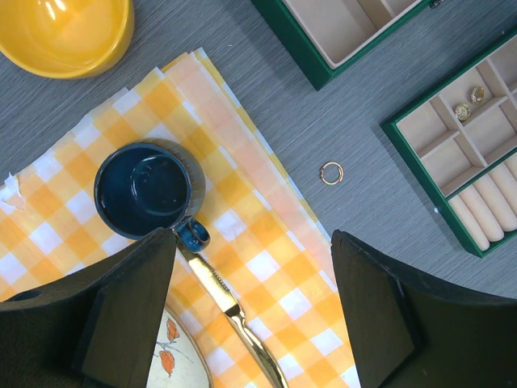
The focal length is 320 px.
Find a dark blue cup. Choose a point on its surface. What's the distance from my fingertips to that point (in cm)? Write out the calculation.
Where the fingertips would meet: pixel (252, 234), depth ≈ 14.9 cm
Dark blue cup: pixel (149, 182), depth ≈ 30.1 cm
Forward = object depth - fingertip depth = 30.1 - 14.9 = 15.2 cm
Right of the fingertips ≈ -10.1 cm
Down from the fingertips ≈ -3.1 cm
Distance = √(forward² + right² + down²) = √(15.2² + (-10.1)² + (-3.1)²) = 18.5 cm
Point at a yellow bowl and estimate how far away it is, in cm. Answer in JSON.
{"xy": [54, 38], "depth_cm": 26.9}
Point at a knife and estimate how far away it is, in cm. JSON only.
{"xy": [207, 275], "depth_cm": 31.3}
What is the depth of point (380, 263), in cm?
9.7
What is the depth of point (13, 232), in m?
0.31
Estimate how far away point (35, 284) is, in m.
0.32
